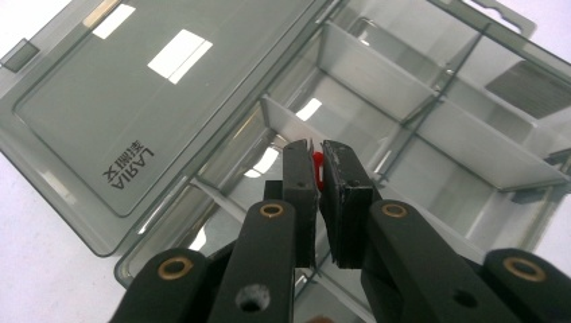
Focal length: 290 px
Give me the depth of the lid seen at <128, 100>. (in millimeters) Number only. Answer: 176
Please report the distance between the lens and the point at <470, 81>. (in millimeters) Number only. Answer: 175
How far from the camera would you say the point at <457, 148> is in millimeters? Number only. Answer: 155
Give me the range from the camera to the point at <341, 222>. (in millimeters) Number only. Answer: 80
